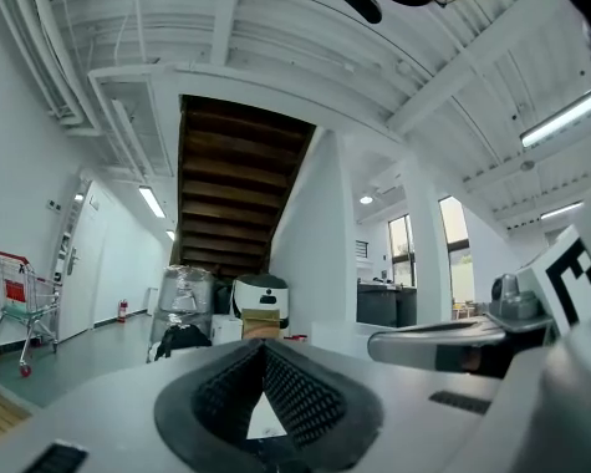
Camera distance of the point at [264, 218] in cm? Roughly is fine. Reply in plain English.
236 cm.
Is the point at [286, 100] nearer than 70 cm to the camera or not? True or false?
false
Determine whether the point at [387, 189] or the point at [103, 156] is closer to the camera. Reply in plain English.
The nearer one is the point at [103, 156].
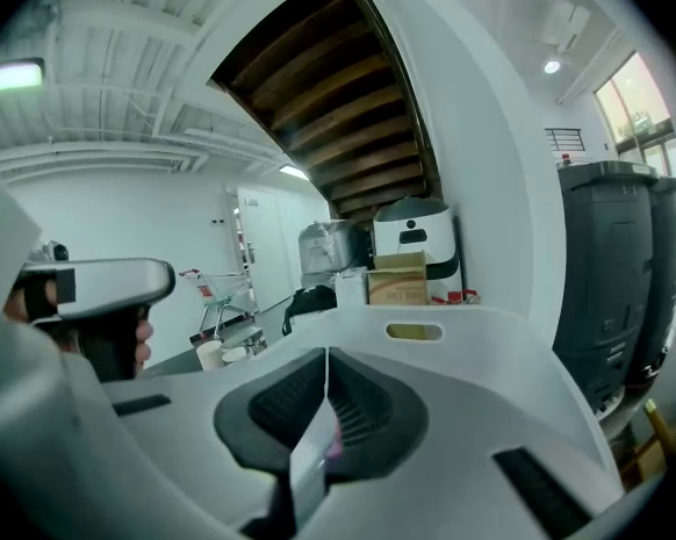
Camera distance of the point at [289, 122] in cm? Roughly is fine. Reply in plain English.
128 cm.
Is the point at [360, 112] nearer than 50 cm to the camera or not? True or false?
false
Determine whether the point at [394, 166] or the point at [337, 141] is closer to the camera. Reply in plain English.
The nearer one is the point at [337, 141].
